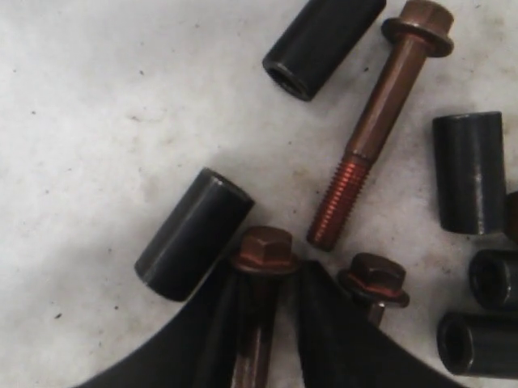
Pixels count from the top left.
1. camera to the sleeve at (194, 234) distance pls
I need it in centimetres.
10.0 centimetres
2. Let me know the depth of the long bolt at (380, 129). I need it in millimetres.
109 millimetres
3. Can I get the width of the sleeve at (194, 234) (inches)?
0.6 inches
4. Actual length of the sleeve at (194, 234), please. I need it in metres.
0.033 metres
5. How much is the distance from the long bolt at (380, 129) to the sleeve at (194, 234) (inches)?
2.2 inches
